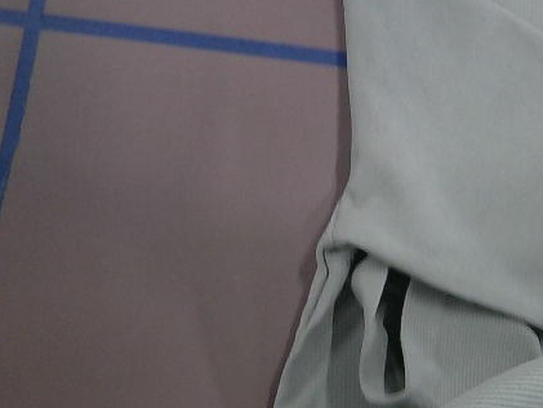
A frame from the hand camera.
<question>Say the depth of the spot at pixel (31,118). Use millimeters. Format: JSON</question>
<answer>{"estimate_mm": 364}</answer>
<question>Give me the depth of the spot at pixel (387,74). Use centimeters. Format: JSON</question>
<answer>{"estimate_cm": 34.9}</answer>
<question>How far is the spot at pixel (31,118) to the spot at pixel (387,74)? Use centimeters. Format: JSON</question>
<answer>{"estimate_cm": 21.0}</answer>
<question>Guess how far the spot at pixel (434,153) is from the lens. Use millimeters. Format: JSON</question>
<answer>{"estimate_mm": 339}</answer>
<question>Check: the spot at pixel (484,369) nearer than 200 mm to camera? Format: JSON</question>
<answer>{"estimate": false}</answer>
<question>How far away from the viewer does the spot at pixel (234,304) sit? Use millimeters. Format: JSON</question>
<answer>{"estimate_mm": 341}</answer>
